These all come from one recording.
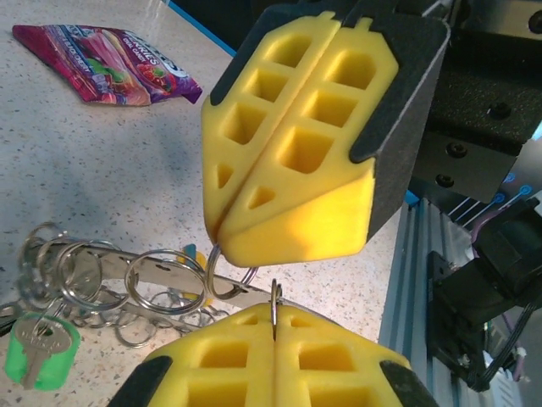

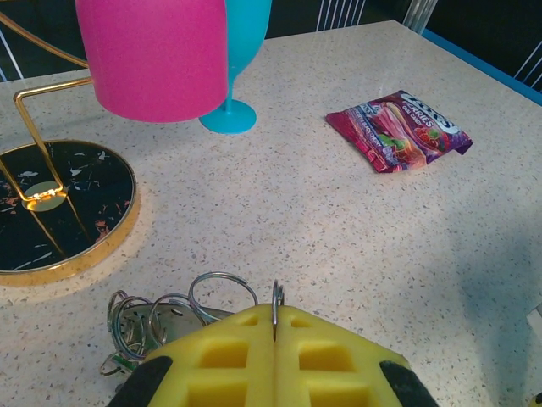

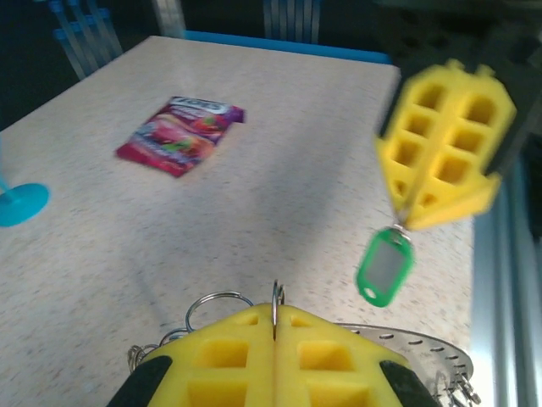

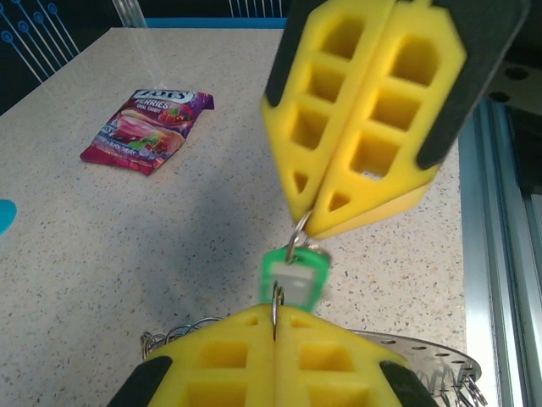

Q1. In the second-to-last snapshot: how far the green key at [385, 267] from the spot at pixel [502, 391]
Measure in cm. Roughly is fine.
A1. I'd say 20 centimeters.

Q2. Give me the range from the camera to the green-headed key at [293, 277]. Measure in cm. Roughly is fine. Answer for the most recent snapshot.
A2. The green-headed key at [293, 277] sits about 10 centimeters away.

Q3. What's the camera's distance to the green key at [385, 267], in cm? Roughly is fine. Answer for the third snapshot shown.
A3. Maybe 15 centimeters.

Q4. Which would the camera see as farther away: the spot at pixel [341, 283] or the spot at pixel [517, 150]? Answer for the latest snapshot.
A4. The farther one is the spot at pixel [517, 150].

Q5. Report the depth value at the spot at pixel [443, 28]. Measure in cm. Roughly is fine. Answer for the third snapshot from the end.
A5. Roughly 73 centimeters from the viewpoint.

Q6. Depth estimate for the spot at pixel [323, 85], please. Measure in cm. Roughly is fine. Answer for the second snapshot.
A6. The spot at pixel [323, 85] sits about 51 centimeters away.

